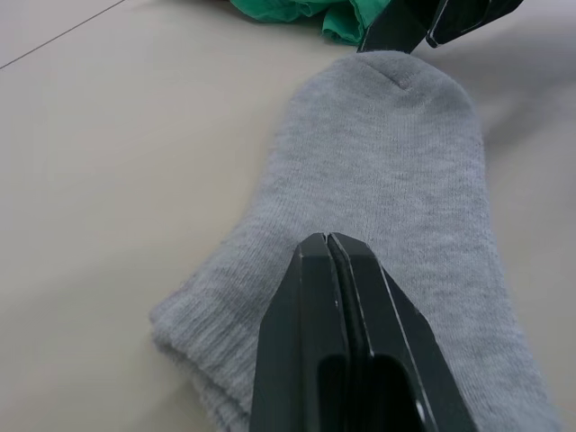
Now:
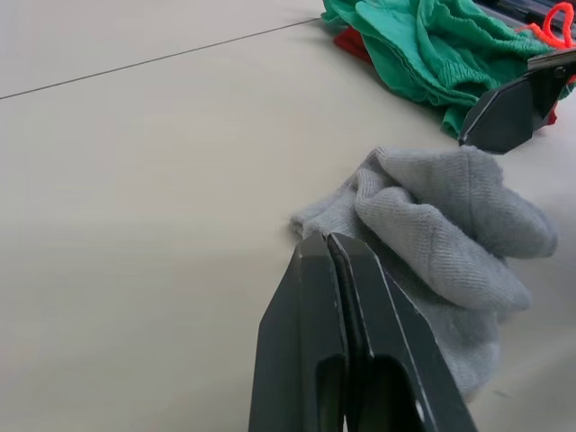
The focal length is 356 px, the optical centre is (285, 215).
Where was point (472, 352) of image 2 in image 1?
hidden
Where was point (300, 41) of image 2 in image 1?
[142, 9]
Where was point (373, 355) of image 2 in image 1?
on the gripper
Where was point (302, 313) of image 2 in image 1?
on the gripper
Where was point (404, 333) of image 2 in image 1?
on the gripper
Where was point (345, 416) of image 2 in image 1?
on the gripper
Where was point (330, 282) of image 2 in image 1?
on the gripper
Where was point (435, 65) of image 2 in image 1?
out of view
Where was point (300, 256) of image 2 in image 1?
on the gripper
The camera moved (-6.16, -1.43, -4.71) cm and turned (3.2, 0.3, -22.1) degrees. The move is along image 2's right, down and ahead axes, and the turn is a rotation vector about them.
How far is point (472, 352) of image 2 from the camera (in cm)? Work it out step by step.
In image 1: hidden, so can't triangulate
Depth ≈ 13.0 cm
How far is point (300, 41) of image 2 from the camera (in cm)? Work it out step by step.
In image 1: (142, 9)
Lens distortion: small
Without the rotation = (142, 9) rotated by (-3.2, -0.3, 22.1) degrees = (226, -3)
Shift in x = 226 - 300 = -74 px
Pixels from centre = 226 - 285 = -59 px
Depth = (focal length * move right - pixels from centre * move ahead) / shift = (356 * (-6.16) - (-59) * (-4.71)) / (-74) = (-2192.96 - 277.89) / (-74) = -2470.85 / (-74) = 33.4 cm
